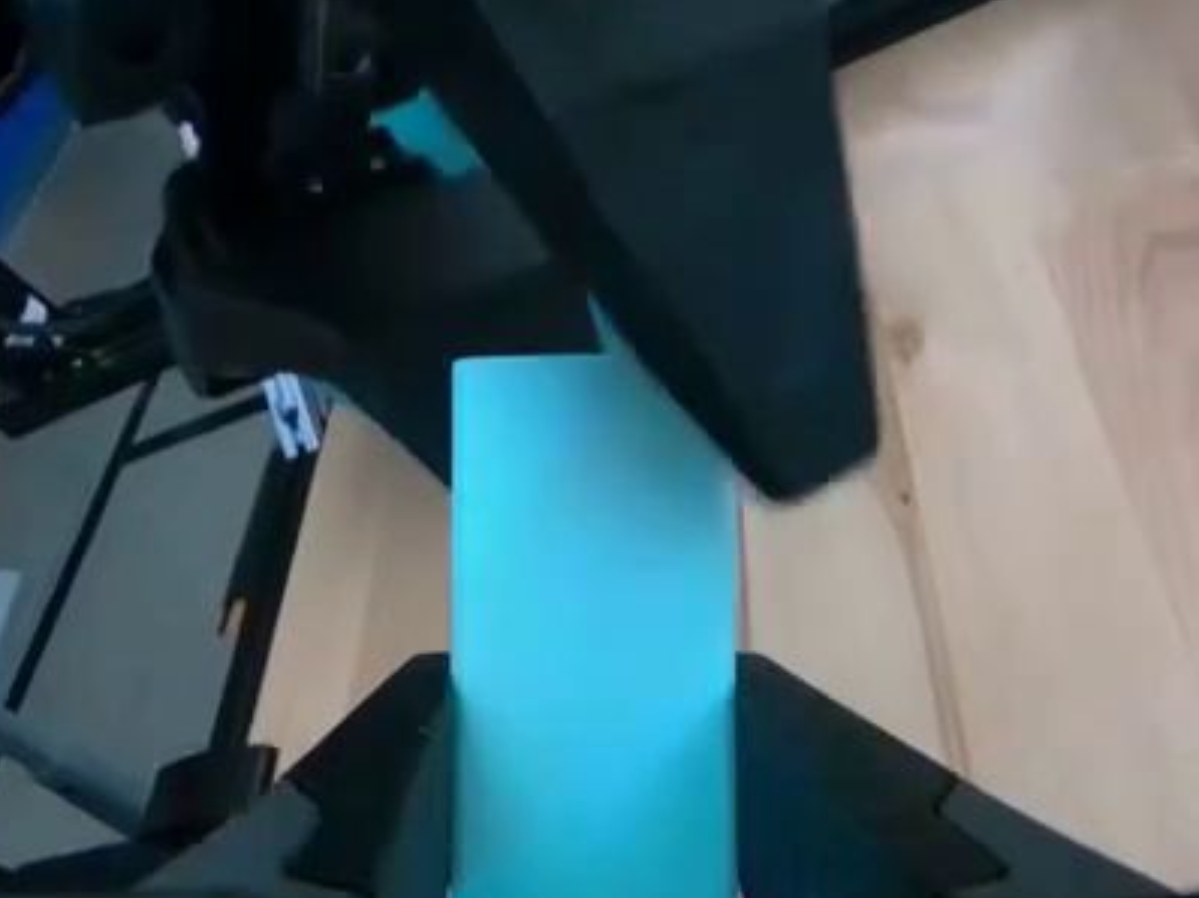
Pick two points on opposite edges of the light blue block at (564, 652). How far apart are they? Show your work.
Real size ≈ 2.8 cm
Edge pixels: (453, 652), (733, 652)
Apparent size = 733 - 453 = 280 px
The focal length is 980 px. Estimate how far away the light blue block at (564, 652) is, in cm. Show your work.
Depth = focal length · real size / apparent size = 980 · 2.8 / 280 = 9.8 cm
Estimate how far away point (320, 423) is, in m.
0.439
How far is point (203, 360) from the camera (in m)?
0.152
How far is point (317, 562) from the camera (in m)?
0.382
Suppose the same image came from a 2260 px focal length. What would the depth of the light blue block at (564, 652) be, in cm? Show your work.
Depth = focal length · real size / apparent size = 2260 · 2.8 / 280 = 22.6 cm
